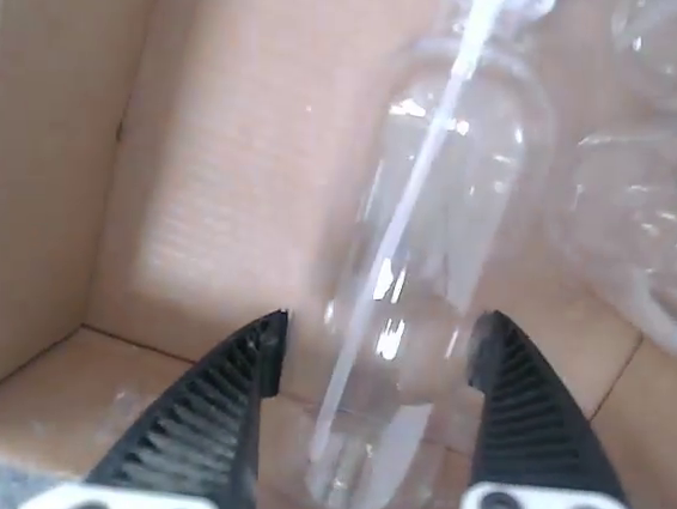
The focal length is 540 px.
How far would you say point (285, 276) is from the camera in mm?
151

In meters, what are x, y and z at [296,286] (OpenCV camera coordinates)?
(-0.012, 0.009, 0.152)

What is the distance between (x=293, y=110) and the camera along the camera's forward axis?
140 mm

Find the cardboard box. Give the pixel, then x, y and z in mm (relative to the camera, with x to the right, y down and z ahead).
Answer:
(211, 134), at (-33, -31, 143)

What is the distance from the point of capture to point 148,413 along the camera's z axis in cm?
9.4

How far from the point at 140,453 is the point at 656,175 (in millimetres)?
130

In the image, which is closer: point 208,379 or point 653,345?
point 208,379

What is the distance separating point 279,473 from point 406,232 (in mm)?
66

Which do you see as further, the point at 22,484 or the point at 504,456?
the point at 22,484

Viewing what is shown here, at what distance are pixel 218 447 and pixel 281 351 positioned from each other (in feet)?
0.126

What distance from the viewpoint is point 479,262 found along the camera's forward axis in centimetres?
14.4

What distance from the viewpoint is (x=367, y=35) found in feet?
0.439

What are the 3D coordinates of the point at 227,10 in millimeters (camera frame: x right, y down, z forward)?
(-27, -61, 135)

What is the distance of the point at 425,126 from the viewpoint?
13.8 cm

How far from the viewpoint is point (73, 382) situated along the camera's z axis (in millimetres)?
137

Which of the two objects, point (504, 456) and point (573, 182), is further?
point (573, 182)

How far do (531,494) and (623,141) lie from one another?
95 mm

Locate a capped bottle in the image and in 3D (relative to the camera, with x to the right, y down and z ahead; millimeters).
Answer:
[432, 194], at (25, -16, 140)

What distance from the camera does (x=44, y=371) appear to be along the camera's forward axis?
0.137 meters
